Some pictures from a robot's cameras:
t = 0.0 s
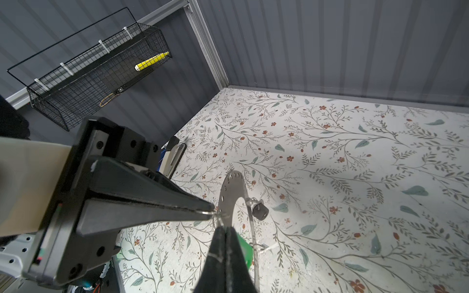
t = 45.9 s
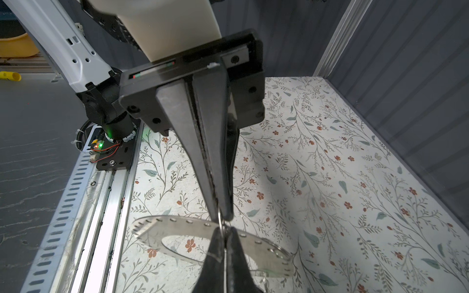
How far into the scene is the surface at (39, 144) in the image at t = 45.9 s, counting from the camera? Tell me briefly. Depth: 0.389 m.
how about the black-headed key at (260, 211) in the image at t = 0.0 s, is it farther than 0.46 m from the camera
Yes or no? no
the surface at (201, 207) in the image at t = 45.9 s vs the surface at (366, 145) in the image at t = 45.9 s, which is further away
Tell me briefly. The surface at (366, 145) in the image at t = 45.9 s is more distant.
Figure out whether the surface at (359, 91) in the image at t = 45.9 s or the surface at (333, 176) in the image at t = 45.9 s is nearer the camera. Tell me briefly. The surface at (333, 176) in the image at t = 45.9 s, it seems.
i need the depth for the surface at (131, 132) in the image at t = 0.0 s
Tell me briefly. Looks like 0.146 m.
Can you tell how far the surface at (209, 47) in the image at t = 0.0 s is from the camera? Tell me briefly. Looks like 0.776 m.
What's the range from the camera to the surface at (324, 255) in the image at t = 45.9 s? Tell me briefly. The surface at (324, 255) in the image at t = 45.9 s sits about 0.306 m away.
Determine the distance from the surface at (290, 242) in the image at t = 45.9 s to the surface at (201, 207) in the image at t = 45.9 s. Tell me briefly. It's about 0.186 m.
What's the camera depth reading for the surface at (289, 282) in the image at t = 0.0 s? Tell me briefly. Close to 0.272 m.
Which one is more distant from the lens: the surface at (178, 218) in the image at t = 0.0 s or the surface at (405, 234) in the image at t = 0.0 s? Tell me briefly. Farther: the surface at (405, 234) in the image at t = 0.0 s
